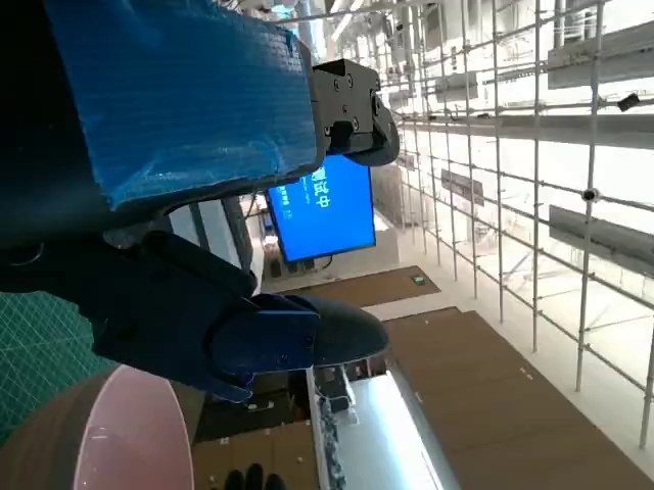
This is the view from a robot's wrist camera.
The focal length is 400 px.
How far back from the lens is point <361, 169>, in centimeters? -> 133 centimeters.
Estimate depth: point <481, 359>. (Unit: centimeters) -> 307 centimeters.
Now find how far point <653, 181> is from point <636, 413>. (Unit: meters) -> 1.51 meters.
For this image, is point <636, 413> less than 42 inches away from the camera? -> No.
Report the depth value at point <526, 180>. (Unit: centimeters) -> 322 centimeters.
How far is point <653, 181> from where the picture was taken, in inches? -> 90 inches.
